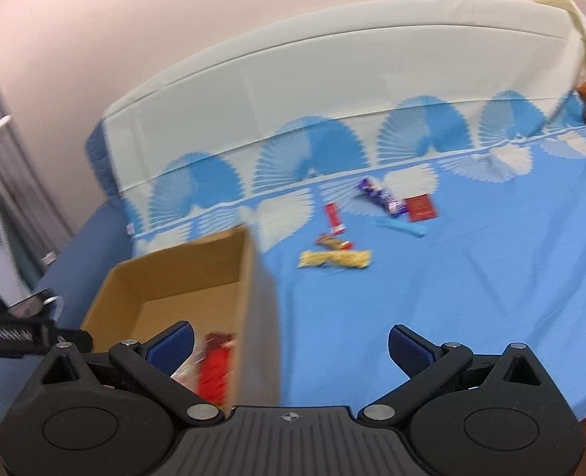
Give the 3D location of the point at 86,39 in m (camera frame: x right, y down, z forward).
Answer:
(-0.650, -0.647, 0.619)

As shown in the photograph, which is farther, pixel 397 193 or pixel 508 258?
pixel 397 193

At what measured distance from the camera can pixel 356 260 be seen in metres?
0.478

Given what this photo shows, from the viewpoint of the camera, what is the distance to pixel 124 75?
0.715 metres

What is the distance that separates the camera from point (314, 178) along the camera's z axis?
674mm

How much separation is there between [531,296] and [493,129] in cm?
51.9

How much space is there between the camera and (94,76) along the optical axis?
698 millimetres

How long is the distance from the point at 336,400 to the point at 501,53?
90.3 centimetres

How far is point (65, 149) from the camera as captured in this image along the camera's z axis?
0.827m

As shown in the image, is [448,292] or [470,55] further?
[470,55]

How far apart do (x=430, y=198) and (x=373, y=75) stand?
1.041ft

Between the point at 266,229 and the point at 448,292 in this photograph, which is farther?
the point at 266,229

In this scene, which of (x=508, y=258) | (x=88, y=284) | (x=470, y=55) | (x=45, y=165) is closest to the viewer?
(x=508, y=258)

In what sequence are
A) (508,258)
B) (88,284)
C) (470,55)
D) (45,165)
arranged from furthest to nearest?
(45,165) → (470,55) → (88,284) → (508,258)

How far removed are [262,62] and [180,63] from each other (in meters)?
0.209

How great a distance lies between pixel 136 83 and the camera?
73.6 cm

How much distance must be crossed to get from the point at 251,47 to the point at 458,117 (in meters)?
0.529

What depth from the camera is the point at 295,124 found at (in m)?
0.653

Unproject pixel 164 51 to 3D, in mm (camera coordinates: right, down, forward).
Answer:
(-372, -548, 690)

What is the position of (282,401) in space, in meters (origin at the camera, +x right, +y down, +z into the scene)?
(-0.013, 0.202, 0.331)

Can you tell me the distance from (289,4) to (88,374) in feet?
2.923

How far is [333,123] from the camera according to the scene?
2.123ft

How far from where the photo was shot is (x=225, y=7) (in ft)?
2.075
